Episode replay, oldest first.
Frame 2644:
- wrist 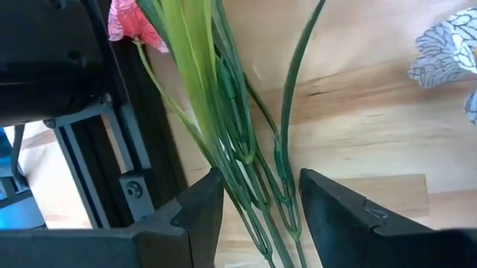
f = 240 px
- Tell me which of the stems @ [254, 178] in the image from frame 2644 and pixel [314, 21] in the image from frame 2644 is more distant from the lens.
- The stems @ [254, 178] in the image from frame 2644.
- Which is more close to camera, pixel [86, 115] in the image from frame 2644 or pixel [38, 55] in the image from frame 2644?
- Pixel [38, 55] in the image from frame 2644.
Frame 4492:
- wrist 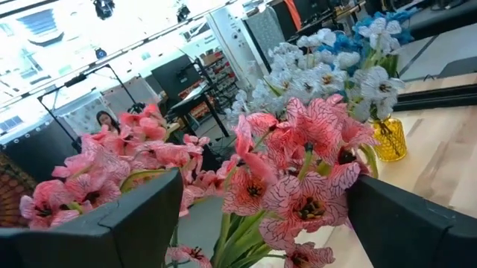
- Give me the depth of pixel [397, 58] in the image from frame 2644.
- 8.2 centimetres.
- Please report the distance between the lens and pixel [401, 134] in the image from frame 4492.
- 51.0 centimetres.
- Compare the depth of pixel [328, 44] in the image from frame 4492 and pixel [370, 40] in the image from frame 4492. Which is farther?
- Pixel [328, 44] in the image from frame 4492.
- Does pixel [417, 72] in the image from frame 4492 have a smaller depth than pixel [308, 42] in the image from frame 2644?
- No.
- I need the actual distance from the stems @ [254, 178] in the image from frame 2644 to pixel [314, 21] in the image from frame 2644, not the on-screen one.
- 6.8 centimetres.
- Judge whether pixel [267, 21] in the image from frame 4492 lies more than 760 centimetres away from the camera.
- No.
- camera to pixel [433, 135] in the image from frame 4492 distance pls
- 53.3 centimetres.
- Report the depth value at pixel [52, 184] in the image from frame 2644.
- 20.4 centimetres.
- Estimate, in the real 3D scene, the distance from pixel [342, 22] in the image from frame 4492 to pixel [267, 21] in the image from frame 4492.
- 190.4 centimetres.
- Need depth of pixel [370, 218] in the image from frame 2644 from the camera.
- 6.3 centimetres.
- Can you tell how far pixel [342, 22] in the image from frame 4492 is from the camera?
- 413.1 centimetres.
